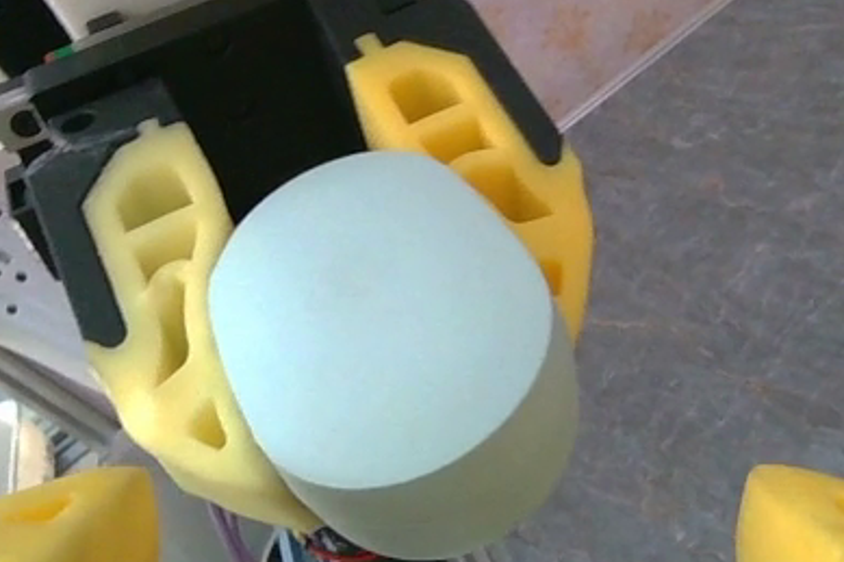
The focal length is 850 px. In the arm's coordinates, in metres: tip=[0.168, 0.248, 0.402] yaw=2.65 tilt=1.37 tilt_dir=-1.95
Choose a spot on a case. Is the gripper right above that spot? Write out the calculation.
Case: pixel (382, 324)
Spot straight below the gripper: (448, 507)
Error right in the picture: about -0.001 m
Error up in the picture: about 0.017 m
Picture right, in the arm's axes = (cos(yaw), sin(yaw)) = (cos(2.65), sin(2.65)) = (-0.882, 0.472)
Picture up, in the arm's axes = (-sin(yaw), cos(yaw)) = (-0.472, -0.882)
Move = error right * picture right + error up * picture up = -0.001 * (-0.882, 0.472) + 0.017 * (-0.472, -0.882) = (-0.007, -0.015) m
New position = tip + move = (0.168, 0.248) + (-0.007, -0.015) = (0.161, 0.233) m
Length of the move = sqrt((-0.007)^2 + (-0.015)^2) = 0.017 m
Lined up (within 0.02 m)? 0.017 < 0.02, so yes
